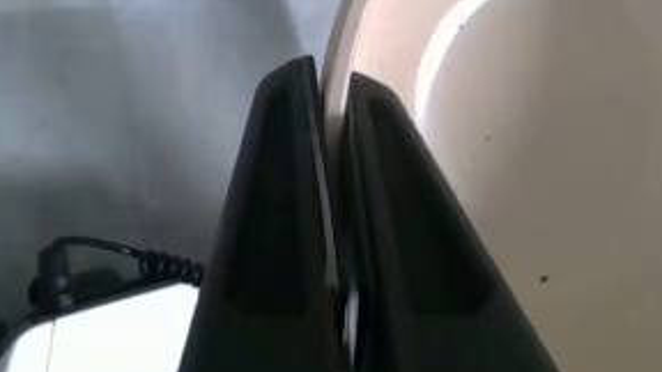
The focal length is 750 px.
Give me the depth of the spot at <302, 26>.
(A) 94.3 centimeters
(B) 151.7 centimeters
(A) 94.3 centimeters

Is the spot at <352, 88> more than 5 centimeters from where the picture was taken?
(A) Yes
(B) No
(A) Yes

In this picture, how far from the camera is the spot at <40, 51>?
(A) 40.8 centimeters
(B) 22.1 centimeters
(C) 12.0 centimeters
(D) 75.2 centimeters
(D) 75.2 centimeters

